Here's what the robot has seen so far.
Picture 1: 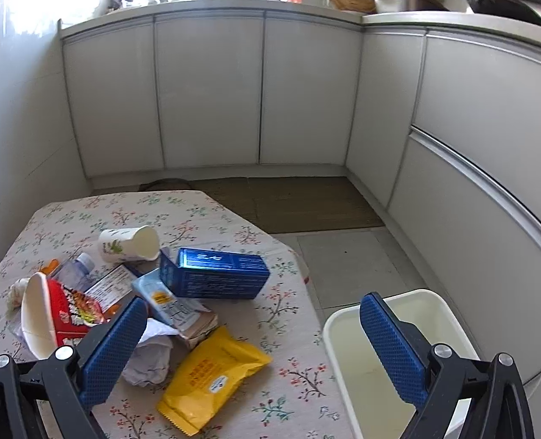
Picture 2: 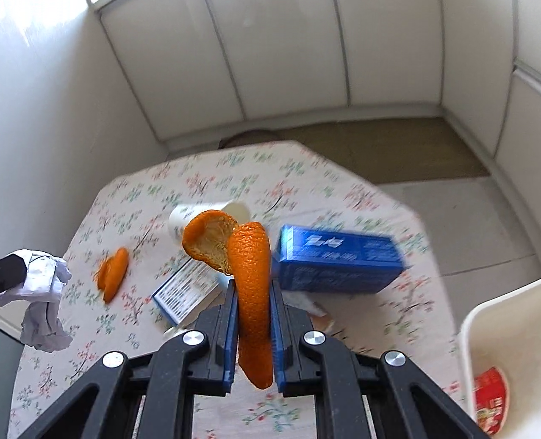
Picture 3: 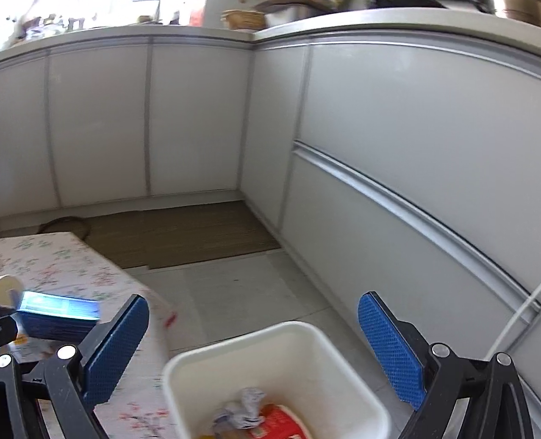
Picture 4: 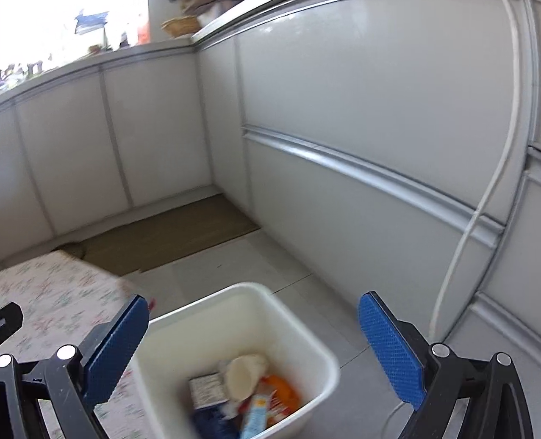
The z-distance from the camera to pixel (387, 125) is 36.0 centimeters.
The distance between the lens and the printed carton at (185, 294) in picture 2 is 27.0 centimeters.
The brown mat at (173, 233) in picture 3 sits 94.7 centimeters from the camera.
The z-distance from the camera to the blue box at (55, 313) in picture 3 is 21.0 centimeters.
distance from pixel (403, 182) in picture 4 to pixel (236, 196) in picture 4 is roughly 74.5 centimeters
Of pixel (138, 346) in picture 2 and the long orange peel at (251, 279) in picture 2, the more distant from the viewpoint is pixel (138, 346) in picture 2.
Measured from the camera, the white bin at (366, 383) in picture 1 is 38.3 centimeters away.
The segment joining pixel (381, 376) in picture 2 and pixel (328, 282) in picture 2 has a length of 15.9 centimeters.
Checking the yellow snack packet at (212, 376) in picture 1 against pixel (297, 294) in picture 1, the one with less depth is the yellow snack packet at (212, 376) in picture 1.
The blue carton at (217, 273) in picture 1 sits 29.3 centimeters from the camera.
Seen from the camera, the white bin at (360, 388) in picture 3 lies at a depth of 26.5 centimeters.
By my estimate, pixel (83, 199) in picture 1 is 49.2 centimeters from the camera.
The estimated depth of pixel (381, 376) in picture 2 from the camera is 6.2 centimeters.
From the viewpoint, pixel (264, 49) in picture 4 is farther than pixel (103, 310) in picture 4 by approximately 19.3 centimeters.
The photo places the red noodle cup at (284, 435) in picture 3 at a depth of 33.4 centimeters.
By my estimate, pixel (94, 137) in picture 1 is 87.5 centimeters from the camera.
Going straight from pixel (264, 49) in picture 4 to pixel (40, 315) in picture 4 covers 76.0 centimeters.
